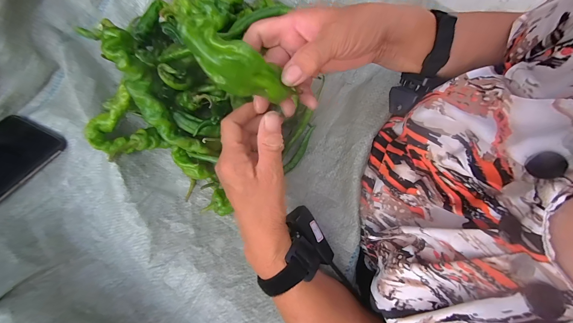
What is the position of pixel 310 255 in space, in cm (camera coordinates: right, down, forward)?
(2.4, 9.4, 25.4)

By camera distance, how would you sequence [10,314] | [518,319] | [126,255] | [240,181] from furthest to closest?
[126,255], [10,314], [240,181], [518,319]

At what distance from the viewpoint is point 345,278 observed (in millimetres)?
320

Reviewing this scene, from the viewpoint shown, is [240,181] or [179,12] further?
[179,12]

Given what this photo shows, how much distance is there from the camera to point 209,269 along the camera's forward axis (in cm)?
32.5

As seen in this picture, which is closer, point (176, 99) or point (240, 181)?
point (240, 181)

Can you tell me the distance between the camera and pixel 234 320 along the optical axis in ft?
1.00

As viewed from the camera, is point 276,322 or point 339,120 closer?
point 276,322

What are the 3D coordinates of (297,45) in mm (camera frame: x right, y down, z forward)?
(10, -107, 235)

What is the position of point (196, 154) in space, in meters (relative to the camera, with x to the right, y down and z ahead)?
(-0.117, -0.009, 0.332)

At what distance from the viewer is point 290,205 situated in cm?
35.0

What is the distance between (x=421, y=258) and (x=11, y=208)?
0.47 meters

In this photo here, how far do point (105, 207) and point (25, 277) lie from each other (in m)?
0.10

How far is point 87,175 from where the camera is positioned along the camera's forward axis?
35.9 cm

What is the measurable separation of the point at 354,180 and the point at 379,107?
11.1 cm

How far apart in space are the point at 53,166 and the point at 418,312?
472 millimetres

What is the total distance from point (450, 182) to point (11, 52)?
0.53 m

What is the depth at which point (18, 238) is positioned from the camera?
11.89 inches

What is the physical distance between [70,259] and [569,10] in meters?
0.57

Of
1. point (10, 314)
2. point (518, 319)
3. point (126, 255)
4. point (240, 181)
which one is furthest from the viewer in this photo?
point (126, 255)

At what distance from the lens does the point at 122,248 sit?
0.34 metres

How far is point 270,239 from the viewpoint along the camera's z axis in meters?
0.23

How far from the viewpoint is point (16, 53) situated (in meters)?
0.33
